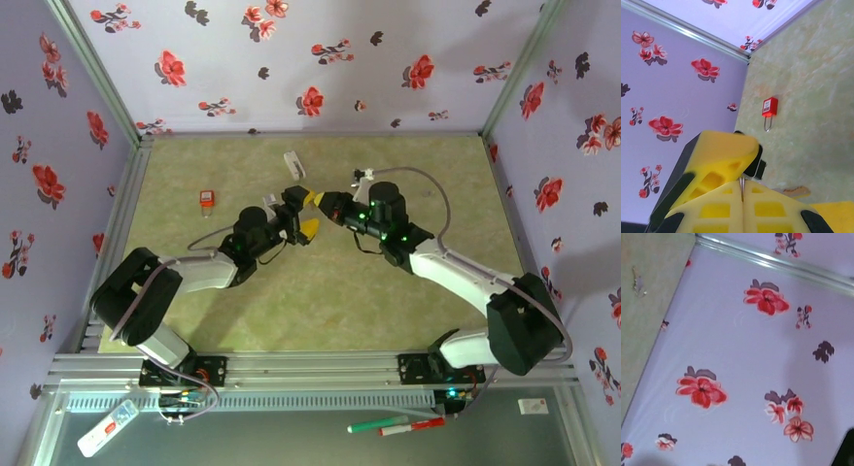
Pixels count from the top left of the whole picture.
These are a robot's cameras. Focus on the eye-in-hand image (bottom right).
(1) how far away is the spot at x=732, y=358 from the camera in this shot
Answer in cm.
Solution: 72.8 cm
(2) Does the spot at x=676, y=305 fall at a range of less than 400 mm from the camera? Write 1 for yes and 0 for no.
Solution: 0
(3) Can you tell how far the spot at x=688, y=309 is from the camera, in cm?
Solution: 74.3 cm
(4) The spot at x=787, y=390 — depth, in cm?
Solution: 72.7 cm
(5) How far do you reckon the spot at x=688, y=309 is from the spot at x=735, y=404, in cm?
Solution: 25.7 cm
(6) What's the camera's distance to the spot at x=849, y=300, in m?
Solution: 0.787 m
